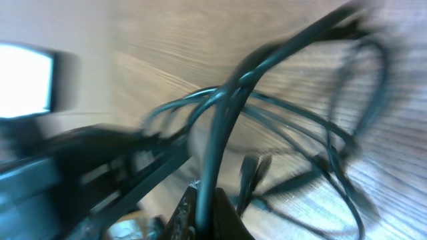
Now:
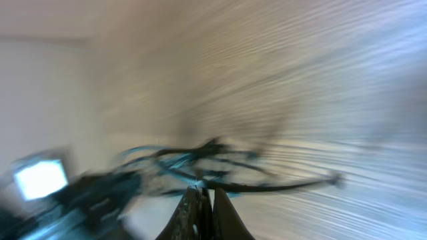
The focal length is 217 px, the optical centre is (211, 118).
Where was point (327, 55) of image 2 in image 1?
out of view
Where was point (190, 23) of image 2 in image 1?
out of view
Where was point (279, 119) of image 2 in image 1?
out of view
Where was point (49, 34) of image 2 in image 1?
out of view
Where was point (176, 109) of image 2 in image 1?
[236, 57]
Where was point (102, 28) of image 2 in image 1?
out of view
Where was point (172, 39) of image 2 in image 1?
out of view
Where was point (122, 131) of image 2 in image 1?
[133, 55]
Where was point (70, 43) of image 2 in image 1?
out of view
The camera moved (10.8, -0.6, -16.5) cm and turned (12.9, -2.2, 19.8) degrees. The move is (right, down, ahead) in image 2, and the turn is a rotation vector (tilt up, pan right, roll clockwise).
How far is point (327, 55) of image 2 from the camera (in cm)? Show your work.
Same point in image 1: out of view, so can't triangulate
Estimated depth ≈ 24.1 cm
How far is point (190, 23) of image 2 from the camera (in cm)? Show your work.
Same point in image 1: out of view, so can't triangulate
Estimated depth ≈ 40.0 cm
